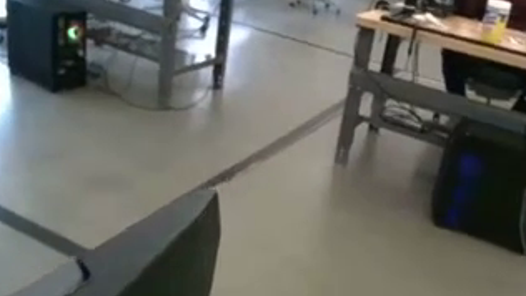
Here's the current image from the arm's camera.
**The computer tower @ (47, 24) — depth? Spell it out.**
three hundred twenty-six centimetres

**teleop here, will the computer tower @ (47, 24) fit between the pads at 30 centimetres open? (yes/no)**
no

